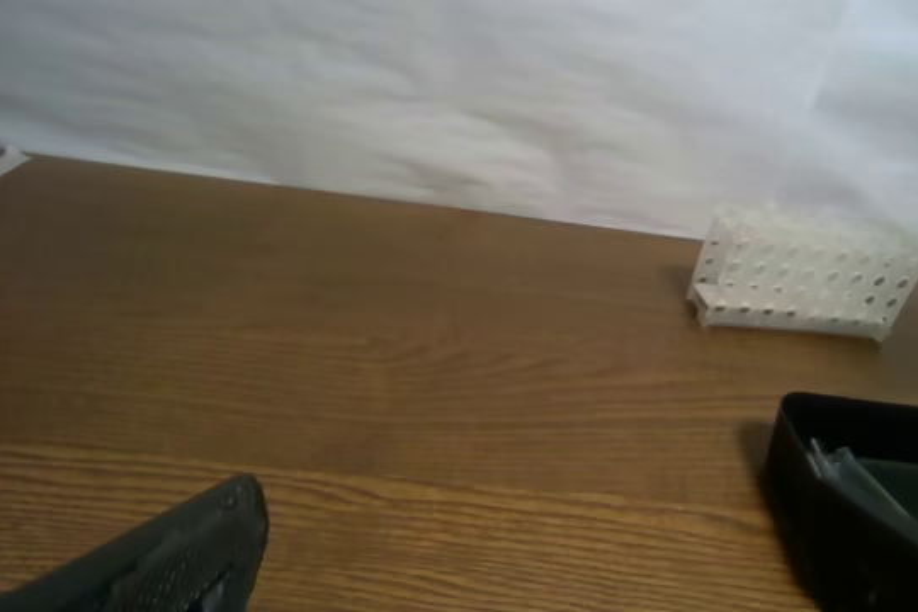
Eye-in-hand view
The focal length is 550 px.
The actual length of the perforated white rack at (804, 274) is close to 7.1 inches.
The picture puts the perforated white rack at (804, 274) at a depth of 18.2 inches.
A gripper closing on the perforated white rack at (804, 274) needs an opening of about 3.9 inches.
